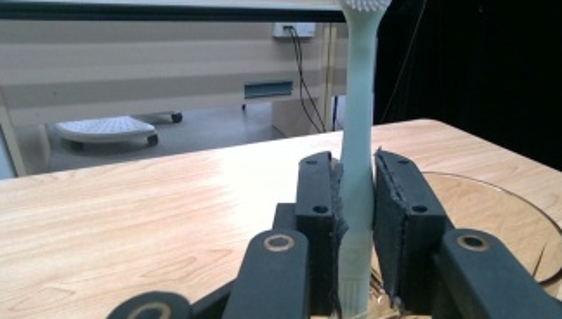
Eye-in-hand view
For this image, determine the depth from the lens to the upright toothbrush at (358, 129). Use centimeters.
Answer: 10 centimetres
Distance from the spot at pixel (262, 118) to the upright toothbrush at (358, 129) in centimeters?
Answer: 242 centimetres
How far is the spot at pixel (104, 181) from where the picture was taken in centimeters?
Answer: 38 centimetres
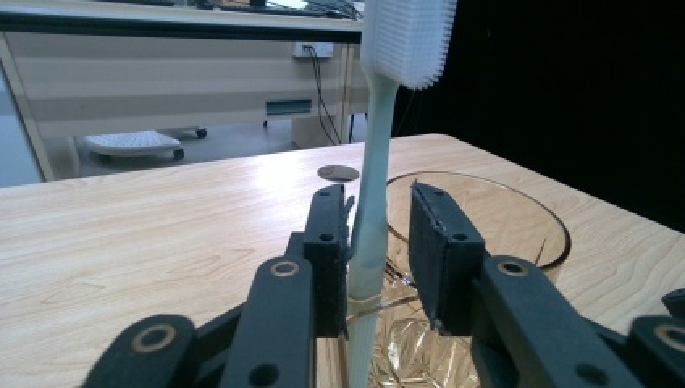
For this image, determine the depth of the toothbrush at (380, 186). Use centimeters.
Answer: 9 centimetres
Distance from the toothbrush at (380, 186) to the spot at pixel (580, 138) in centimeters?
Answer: 127 centimetres
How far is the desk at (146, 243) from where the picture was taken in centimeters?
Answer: 27 centimetres
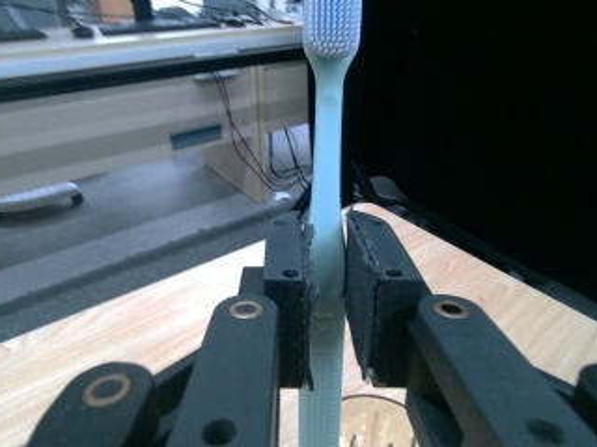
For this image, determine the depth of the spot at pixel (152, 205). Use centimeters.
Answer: 196 centimetres
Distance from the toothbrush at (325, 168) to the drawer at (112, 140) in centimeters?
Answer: 154 centimetres
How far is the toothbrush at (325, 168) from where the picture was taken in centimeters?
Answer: 10 centimetres
